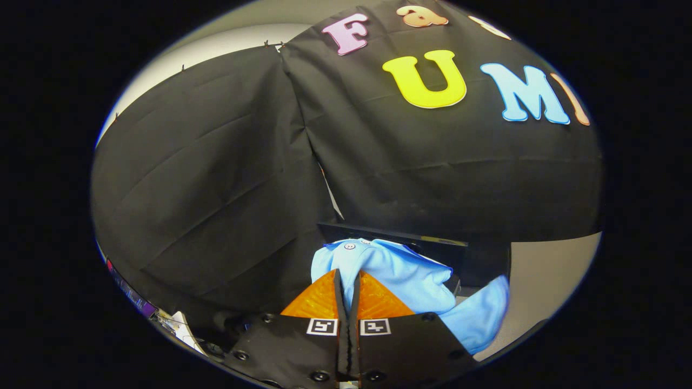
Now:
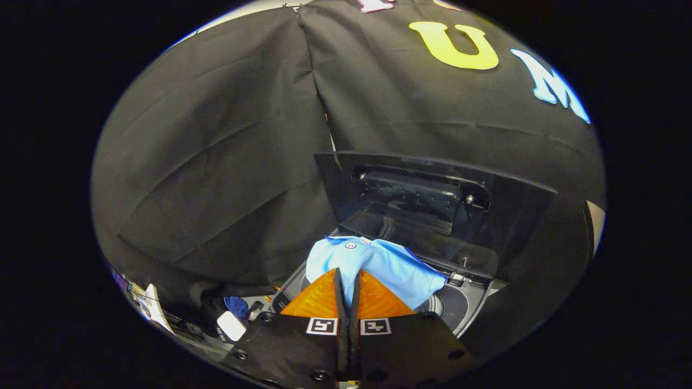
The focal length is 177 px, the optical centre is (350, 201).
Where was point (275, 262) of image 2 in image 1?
[292, 295]
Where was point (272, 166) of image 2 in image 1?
[282, 217]
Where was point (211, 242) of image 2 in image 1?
[234, 280]
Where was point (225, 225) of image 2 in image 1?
[247, 266]
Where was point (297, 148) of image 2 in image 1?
[301, 202]
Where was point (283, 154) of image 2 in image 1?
[290, 207]
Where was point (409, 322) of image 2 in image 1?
on the gripper
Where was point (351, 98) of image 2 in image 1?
[341, 155]
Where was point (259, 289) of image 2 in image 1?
hidden
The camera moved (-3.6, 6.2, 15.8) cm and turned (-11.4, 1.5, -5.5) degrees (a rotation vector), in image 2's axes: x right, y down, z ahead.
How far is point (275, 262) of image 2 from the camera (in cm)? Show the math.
Match in image 1: (292, 295)
Lens distortion: too large to triangulate
Estimated depth ≈ 86.5 cm
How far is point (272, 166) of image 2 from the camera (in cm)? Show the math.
Match in image 1: (282, 217)
Lens distortion: too large to triangulate
Estimated depth ≈ 67.7 cm
